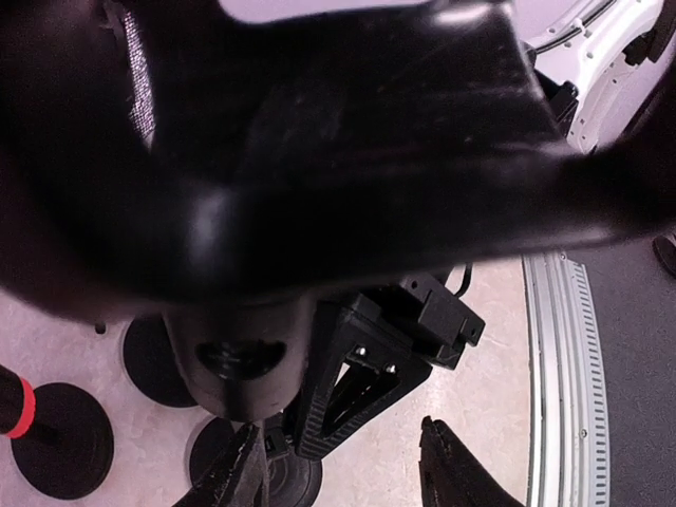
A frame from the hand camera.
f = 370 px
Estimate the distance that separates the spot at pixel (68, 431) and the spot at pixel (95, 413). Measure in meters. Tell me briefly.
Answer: My estimate is 0.032 m.
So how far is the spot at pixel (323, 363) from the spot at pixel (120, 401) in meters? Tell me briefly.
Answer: 0.245 m
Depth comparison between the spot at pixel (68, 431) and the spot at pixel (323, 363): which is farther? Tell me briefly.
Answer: The more distant is the spot at pixel (68, 431).
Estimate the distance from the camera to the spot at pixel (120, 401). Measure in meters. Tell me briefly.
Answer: It's about 0.283 m away.
